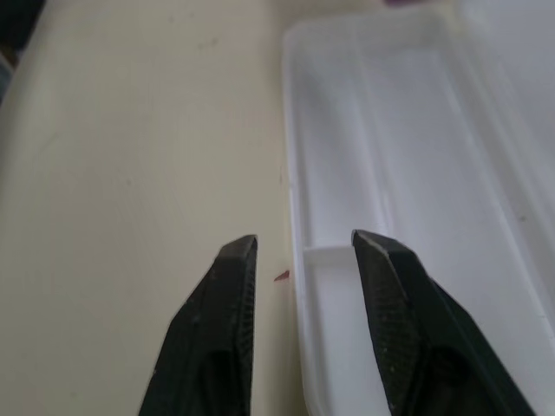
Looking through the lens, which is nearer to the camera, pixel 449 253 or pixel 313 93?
pixel 449 253

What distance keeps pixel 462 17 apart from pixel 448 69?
1.10 inches

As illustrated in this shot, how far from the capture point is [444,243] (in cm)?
13.7

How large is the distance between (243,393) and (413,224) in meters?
0.105

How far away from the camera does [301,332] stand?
12.5 centimetres

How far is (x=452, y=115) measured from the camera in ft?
0.530

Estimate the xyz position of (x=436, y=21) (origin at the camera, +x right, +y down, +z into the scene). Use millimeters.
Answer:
(94, -108, 195)

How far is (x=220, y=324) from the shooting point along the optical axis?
0.062 m

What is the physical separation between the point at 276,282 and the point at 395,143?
0.087 meters

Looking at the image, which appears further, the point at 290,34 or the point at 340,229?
the point at 290,34

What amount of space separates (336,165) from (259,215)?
0.043 m

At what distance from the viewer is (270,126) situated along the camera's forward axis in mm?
177

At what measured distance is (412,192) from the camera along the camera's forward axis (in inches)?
5.88

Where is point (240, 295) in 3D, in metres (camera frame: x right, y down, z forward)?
(-0.007, 0.018, 0.069)

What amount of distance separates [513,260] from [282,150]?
10.7cm

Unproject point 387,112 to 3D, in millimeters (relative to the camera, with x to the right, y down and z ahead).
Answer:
(58, -48, 172)

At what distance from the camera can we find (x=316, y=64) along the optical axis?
192mm

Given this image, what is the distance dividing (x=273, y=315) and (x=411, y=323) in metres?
0.076

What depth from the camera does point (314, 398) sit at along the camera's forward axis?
11.3 cm

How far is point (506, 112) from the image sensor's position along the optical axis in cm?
14.5
